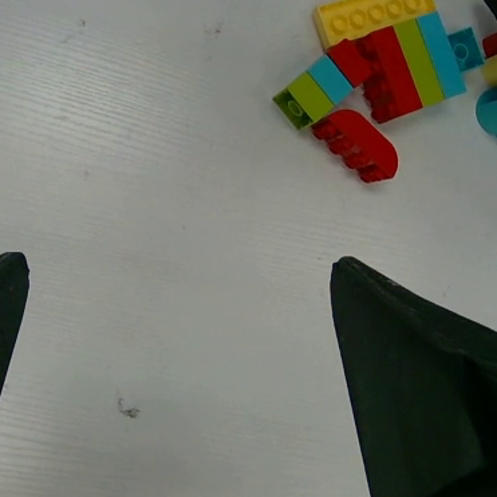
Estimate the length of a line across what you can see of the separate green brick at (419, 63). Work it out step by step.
Actual span ≈ 6.2 cm
Endpoints: (404, 21), (434, 103)
Span in the image = √((434 − 404)² + (103 − 21)²) = 87 px
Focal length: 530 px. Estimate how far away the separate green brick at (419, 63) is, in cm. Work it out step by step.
Depth = focal length × actual span ÷ span in the image = 530 × 6.2 ÷ 87 = 37.8 cm
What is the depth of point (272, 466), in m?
0.36
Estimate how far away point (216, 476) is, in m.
0.36
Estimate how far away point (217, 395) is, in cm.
36.1
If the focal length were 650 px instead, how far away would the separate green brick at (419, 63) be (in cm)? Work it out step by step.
Depth = focal length × actual span ÷ span in the image = 650 × 6.2 ÷ 87 = 46.3 cm
